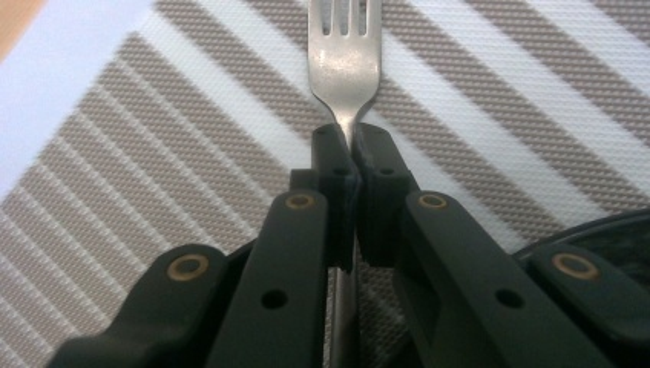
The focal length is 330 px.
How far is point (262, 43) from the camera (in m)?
0.112
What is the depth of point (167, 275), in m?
0.061
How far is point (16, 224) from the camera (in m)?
0.126
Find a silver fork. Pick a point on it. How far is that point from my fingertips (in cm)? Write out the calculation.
Where the fingertips would meet: pixel (339, 169), depth ≈ 10.8 cm
Silver fork: pixel (344, 54), depth ≈ 10.8 cm
Ahead = object depth - fingertip depth = 10.8 - 10.8 = 0.0 cm
Right of the fingertips ≈ 0.1 cm
Down from the fingertips ≈ -3.8 cm
Straight-line distance = sqrt(ahead^2 + right^2 + down^2) = sqrt(0.0^2 + 0.1^2 + (-3.8)^2) = 3.8 cm
